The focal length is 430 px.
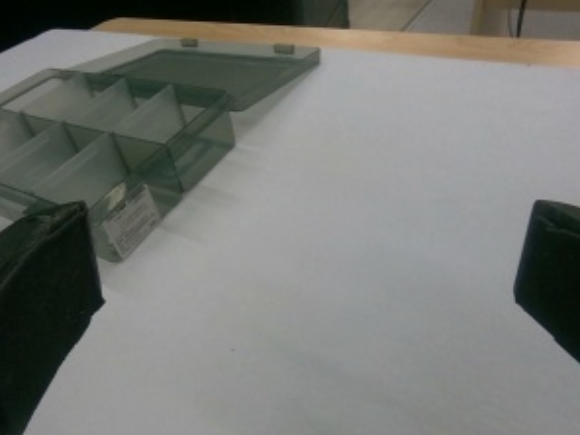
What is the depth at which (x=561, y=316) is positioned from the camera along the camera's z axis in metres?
0.081

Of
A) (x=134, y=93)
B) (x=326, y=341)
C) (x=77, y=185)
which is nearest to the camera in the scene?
(x=326, y=341)

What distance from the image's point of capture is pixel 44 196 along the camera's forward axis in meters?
0.232

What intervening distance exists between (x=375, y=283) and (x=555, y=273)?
126 millimetres

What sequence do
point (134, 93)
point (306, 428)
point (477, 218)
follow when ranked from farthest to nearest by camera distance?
point (134, 93), point (477, 218), point (306, 428)

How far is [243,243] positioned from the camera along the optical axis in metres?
0.236

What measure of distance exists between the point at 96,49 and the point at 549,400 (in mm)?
547

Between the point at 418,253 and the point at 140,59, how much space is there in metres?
0.365

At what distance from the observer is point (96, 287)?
3.39 inches

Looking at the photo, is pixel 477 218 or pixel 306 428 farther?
pixel 477 218

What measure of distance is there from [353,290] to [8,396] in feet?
0.527

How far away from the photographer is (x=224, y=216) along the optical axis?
0.255 m

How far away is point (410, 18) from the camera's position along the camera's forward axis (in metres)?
2.209

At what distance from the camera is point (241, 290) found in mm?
212

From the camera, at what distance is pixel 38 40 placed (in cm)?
56.9

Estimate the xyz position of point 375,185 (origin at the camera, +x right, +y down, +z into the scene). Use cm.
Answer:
(5.1, -1.9, 25.9)

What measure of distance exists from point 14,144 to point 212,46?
22.2 cm

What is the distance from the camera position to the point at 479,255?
0.683ft

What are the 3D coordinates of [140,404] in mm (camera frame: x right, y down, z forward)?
(-63, 78, 174)

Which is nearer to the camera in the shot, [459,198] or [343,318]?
[343,318]

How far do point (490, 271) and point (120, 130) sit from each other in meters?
0.229

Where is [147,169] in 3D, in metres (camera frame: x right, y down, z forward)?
(-0.079, -0.027, 0.234)

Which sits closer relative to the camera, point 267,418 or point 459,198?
point 267,418
